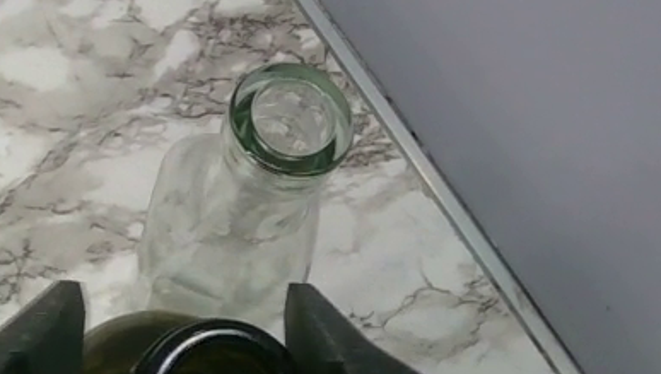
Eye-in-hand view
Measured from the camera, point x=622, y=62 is 39.2cm away.
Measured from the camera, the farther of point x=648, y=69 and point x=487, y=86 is point x=487, y=86.
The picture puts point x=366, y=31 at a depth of 52.2cm.
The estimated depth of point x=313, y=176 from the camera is 17.1cm.
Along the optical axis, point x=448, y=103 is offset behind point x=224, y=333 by 38.5cm.
